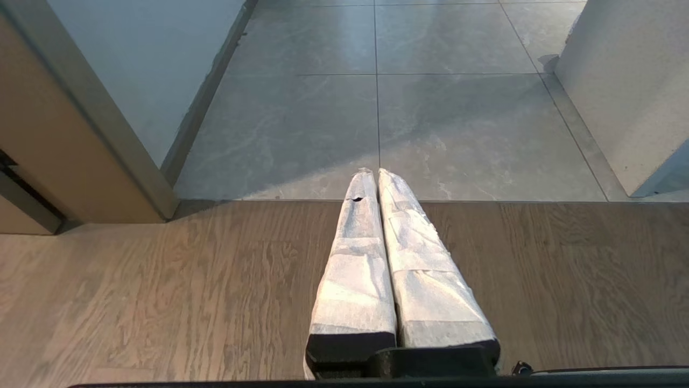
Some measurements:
Q1. Determine whether the surface at (x=405, y=62) is positioned at a distance of less than 2.4 m from the camera. True or false?
A1. True

Q2. distance camera the surface at (x=586, y=96)
A2. 1.107 m

Q3. How much distance separates the camera from the surface at (x=56, y=340)?
A3. 0.744 m

Q4. Estimate depth: the surface at (x=78, y=171).
A4. 0.786 m

Q5. I want the one farther from the camera, the surface at (x=327, y=138) or the surface at (x=287, y=291).
A5. The surface at (x=327, y=138)

